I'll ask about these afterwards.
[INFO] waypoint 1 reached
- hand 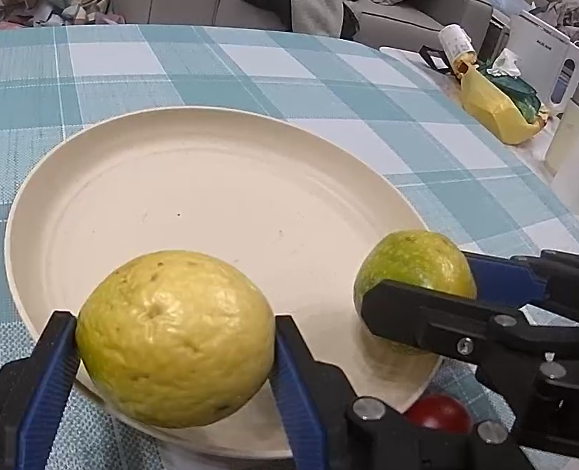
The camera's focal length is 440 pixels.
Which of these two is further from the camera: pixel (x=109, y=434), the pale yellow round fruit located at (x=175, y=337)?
pixel (x=109, y=434)

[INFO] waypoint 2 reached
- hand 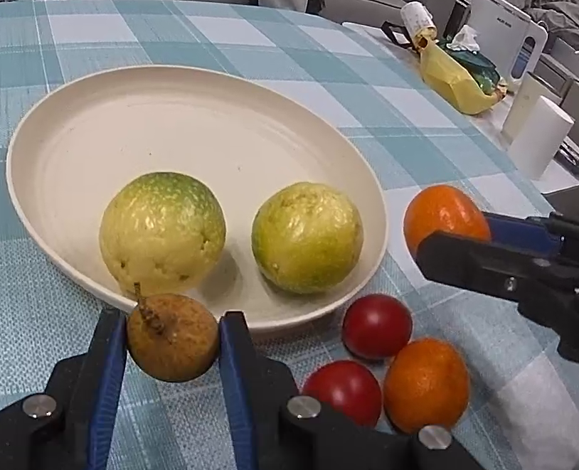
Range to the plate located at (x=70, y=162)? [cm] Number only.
20.6

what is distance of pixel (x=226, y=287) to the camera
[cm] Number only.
19.1

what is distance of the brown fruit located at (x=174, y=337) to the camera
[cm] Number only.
10.8

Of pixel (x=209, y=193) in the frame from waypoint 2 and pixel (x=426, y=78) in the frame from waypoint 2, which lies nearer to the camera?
pixel (x=209, y=193) in the frame from waypoint 2

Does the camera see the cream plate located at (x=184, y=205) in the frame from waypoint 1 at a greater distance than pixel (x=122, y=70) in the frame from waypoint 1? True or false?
False

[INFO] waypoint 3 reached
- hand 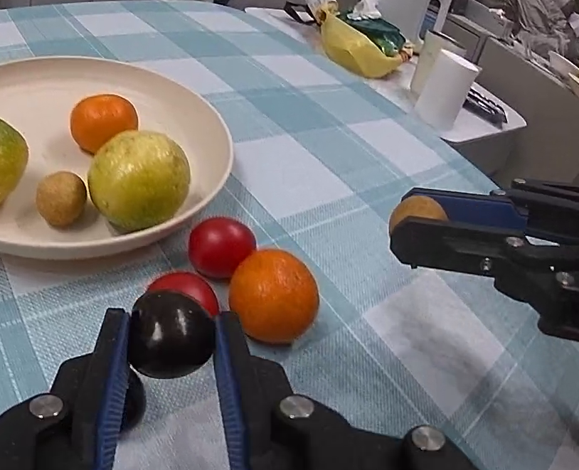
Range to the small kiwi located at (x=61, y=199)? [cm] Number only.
18.3

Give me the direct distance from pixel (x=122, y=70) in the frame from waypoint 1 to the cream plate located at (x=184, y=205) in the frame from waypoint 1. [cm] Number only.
17.5

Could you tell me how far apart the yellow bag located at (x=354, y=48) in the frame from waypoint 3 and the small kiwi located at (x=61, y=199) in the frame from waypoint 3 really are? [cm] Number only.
69.4

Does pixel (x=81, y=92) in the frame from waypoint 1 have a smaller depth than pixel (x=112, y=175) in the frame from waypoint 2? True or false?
False

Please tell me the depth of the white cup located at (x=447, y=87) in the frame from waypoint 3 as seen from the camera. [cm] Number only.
68.0

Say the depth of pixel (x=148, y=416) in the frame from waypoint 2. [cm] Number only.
14.3

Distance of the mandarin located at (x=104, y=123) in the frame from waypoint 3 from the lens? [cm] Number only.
22.6

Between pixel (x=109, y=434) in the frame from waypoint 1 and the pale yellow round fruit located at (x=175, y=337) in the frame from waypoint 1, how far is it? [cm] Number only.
7.0

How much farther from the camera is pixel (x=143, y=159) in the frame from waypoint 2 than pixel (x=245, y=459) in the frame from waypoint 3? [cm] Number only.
15.3

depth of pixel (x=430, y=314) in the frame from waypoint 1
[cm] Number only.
13.1

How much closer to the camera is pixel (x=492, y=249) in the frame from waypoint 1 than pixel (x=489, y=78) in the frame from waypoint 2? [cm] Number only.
48.3

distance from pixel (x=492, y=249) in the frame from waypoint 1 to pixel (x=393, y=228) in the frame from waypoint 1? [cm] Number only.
10.1

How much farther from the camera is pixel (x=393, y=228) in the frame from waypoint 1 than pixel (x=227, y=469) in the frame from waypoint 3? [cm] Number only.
8.7

